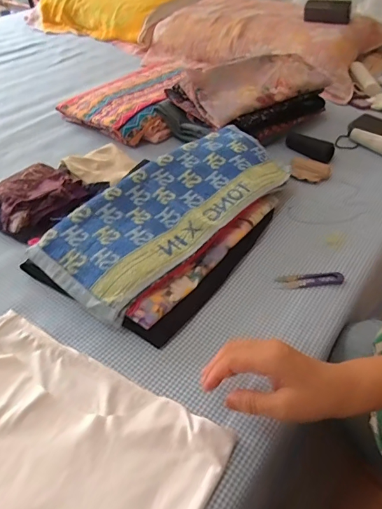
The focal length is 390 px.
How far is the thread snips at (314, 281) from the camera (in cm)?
58.0
